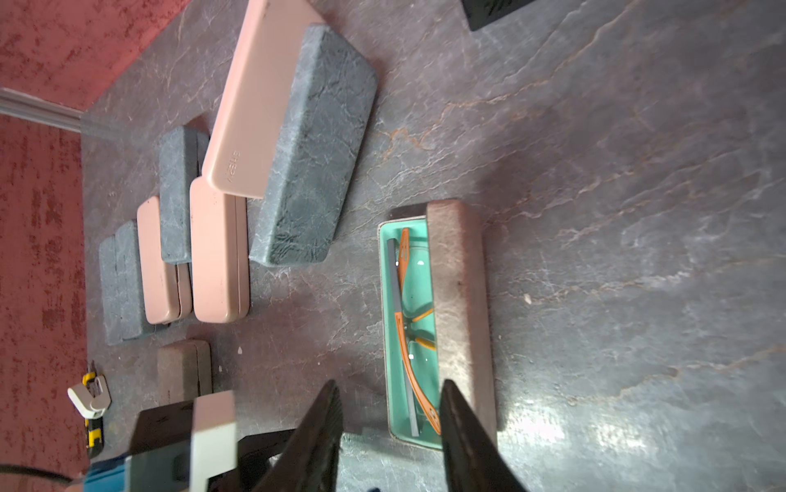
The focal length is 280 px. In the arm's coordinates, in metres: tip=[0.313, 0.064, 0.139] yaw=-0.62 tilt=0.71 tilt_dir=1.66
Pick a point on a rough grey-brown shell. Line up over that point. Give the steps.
Rough grey-brown shell: at (459, 298)
Where the gripper would land: (455, 340)
Offset right in the picture ≈ 0.003 m
Offset up in the picture ≈ 0.023 m
Picture right, in the arm's axes = (cos(yaw), sin(yaw)) = (cos(-0.62), sin(-0.62)) = (0.814, -0.581)
Picture up, in the arm's axes = (-sin(yaw), cos(yaw)) = (0.581, 0.814)
Move = offset right × picture right + offset up × picture up = 0.003 × (0.814, -0.581) + 0.023 × (0.581, 0.814) = (0.016, 0.017) m
Target = tip + move = (0.313, 0.064) + (0.016, 0.017) = (0.329, 0.081) m
Length of the move = √(0.016² + 0.017²) = 0.023 m
Lined up to begin with (within 0.02 m)? 0.023 ≥ 0.02, so no
